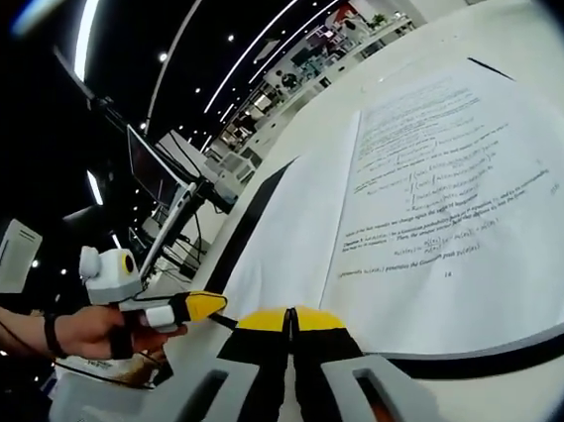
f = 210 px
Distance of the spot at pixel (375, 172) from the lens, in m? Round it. Looks like 0.15 m.
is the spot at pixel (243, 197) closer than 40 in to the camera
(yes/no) Yes
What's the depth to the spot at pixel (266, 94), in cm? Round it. About 500 cm from the camera.
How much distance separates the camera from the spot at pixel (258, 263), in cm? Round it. About 23 cm.
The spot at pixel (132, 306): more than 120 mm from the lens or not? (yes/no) Yes
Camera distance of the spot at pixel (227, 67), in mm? 4156 mm, roughly.
